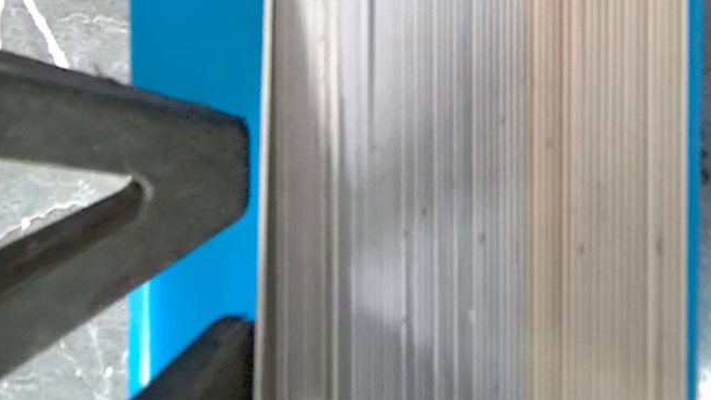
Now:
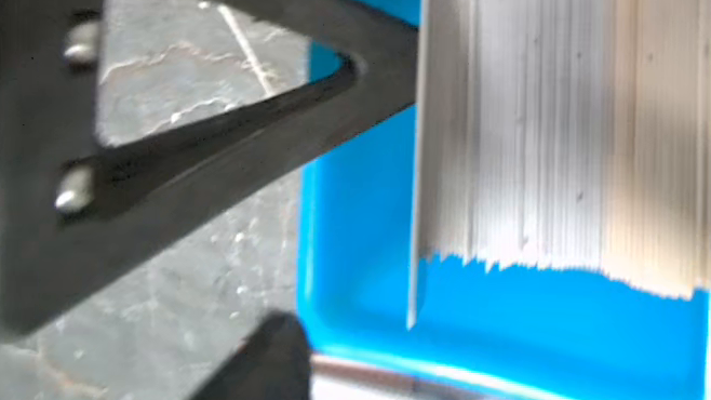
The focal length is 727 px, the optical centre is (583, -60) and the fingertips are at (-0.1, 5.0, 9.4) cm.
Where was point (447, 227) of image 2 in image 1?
out of view
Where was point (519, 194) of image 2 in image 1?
out of view
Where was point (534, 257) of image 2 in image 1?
out of view
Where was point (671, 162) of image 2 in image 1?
[612, 397]
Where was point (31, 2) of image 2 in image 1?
out of view
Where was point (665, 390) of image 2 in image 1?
out of view
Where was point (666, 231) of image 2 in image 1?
out of view
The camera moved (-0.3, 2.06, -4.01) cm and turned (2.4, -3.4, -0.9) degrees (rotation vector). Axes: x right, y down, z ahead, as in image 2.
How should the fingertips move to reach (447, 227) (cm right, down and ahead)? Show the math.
Same point in image 1: out of view, so can't triangulate
Depth by eye ≈ 13.9 cm
Right of the camera ≈ -2.6 cm
Down from the camera ≈ 5.1 cm
From the fingertips = (right, down, depth) - fingertips = (-2.6, 5.1, 13.9) - (-0.1, 5.0, 9.4) = (-2.5, 0.1, 4.5) cm
Between the fingers? no
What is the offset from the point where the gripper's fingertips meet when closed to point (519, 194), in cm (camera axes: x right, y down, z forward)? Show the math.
Same point in image 1: out of view, so can't triangulate
Depth by eye ≈ 13.5 cm
Right of the camera ≈ -1.2 cm
Down from the camera ≈ 4.4 cm
From the fingertips = (right, down, depth) - fingertips = (-1.2, 4.4, 13.5) - (-0.1, 5.0, 9.4) = (-1.1, -0.6, 4.1) cm
Between the fingers? no
